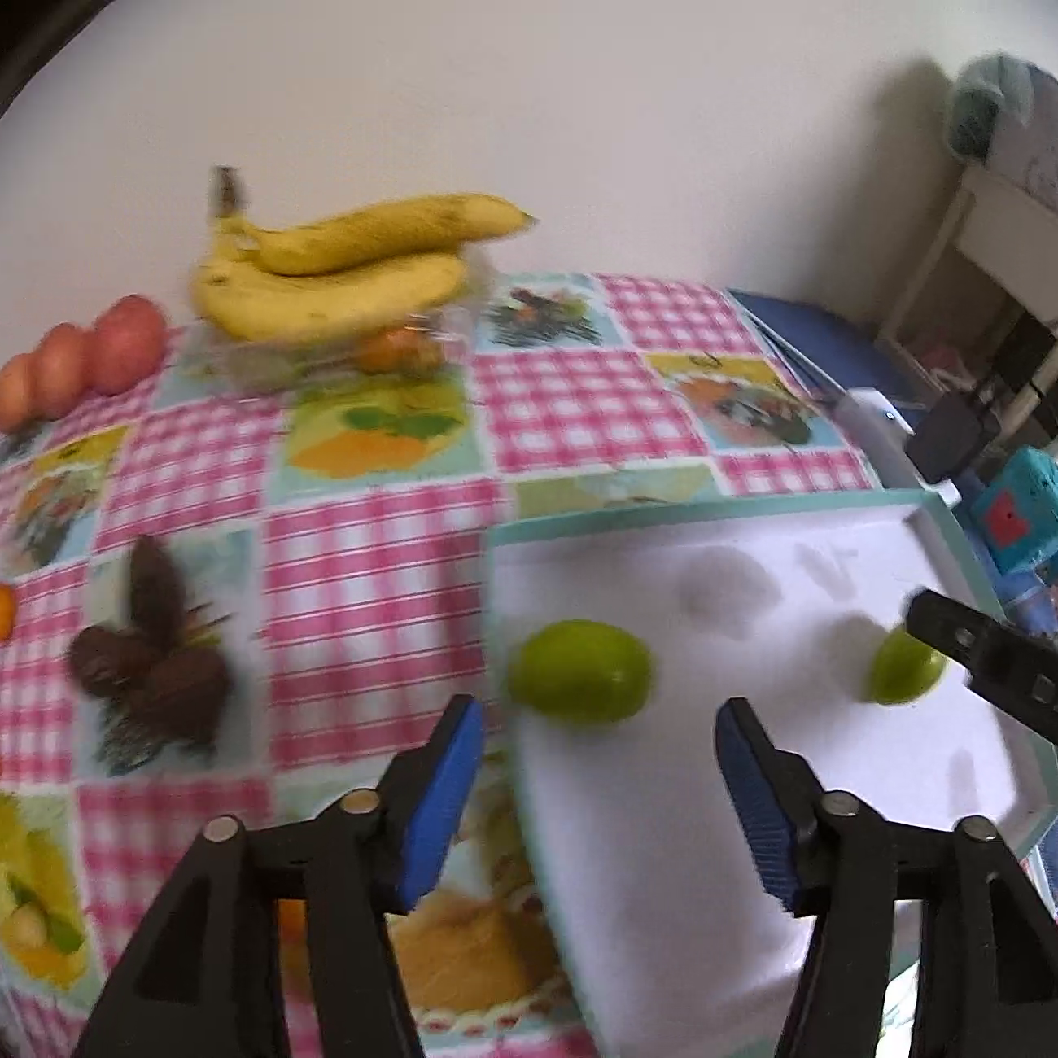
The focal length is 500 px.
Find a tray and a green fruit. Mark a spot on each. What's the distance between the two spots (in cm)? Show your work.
Tray: at (683, 960), depth ~ 14.7 cm
Green fruit: at (579, 670), depth ~ 16.4 cm
Offset in the image plane ~ 12.3 cm
Depth offset = 16.4 - 14.7 = 1.7 cm
Straight-line distance = sqrt(offset in the image plane**2 + depth offset**2) = sqrt(12.3**2 + 1.7**2) = 12.4 cm
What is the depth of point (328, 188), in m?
0.26
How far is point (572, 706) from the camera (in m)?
0.17
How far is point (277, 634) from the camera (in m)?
0.18
